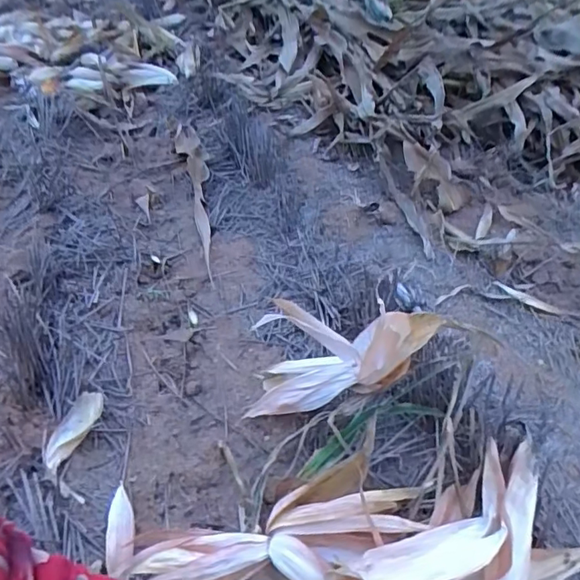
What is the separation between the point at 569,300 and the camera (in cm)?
110.1

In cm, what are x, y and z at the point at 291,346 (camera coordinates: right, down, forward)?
(0.2, 11.7, 107.7)

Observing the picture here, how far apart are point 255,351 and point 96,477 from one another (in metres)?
0.372

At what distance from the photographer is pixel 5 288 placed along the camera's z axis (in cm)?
108.1

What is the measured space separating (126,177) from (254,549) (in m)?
1.239

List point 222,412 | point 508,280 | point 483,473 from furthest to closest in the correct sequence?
point 508,280
point 222,412
point 483,473

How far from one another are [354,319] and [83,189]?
3.243ft

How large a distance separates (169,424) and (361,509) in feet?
1.288

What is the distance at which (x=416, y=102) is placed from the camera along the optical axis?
1.701 meters

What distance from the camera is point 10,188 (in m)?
1.530

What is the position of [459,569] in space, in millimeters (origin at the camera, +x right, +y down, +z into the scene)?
(199, 328, 613)

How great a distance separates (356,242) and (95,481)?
0.726 m

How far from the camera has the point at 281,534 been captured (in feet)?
2.424

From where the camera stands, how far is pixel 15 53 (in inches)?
86.97

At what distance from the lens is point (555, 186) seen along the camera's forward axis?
1484 millimetres

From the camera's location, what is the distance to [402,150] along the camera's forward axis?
4.901 feet

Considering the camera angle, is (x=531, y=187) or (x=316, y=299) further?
(x=531, y=187)

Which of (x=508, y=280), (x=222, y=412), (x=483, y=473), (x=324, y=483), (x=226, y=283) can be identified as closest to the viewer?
(x=483, y=473)

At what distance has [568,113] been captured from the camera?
1.534 meters

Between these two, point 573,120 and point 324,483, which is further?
point 573,120

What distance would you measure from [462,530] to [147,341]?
2.312ft

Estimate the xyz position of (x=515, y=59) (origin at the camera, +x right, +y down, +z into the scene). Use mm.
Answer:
(711, -728, 1649)
